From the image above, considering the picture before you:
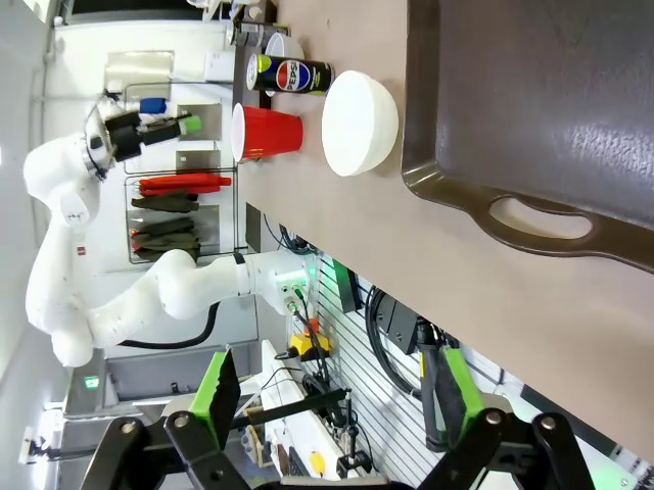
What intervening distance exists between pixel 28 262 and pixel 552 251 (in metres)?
3.824

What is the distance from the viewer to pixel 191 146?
370.6cm

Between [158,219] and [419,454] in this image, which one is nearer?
[419,454]

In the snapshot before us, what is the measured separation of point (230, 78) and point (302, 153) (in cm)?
376.9

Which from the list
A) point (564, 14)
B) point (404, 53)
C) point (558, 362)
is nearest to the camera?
point (564, 14)

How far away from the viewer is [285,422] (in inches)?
43.97

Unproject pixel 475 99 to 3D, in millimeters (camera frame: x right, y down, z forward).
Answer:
(118, -126, 271)

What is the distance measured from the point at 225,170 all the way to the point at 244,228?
0.707 metres

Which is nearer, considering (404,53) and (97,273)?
(404,53)

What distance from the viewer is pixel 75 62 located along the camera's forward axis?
2903 mm

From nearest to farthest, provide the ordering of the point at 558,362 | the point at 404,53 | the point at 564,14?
the point at 564,14
the point at 558,362
the point at 404,53

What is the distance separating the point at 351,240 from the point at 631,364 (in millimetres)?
370

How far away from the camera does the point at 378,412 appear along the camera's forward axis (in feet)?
2.448

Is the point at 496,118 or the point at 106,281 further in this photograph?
the point at 106,281

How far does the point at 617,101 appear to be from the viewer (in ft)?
0.539

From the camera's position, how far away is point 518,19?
215mm

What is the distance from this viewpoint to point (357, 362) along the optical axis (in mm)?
811

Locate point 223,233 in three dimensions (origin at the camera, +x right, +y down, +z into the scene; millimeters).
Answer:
(-1243, -228, 4127)

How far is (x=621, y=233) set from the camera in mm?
172

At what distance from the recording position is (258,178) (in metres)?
0.867

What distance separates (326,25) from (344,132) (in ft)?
0.798

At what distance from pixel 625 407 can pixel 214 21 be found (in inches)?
179.76

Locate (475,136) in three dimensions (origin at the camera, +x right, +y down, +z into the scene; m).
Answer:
(0.118, -0.096, 0.279)
